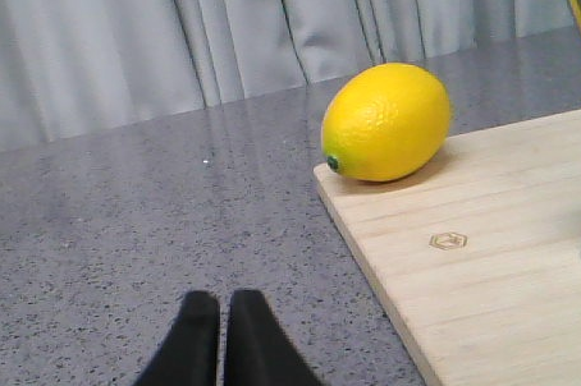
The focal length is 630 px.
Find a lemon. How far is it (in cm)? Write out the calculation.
Location: (387, 120)
Edge pixels: (323, 122), (449, 122)
Apparent span = 449 - 323 = 126 px
True span: about 7.4 cm
Depth = focal length * true span / apparent span = 630 * 7.4 / 126 = 37.0 cm
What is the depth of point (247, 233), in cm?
39.6
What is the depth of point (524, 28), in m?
0.756
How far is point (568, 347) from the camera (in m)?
0.215
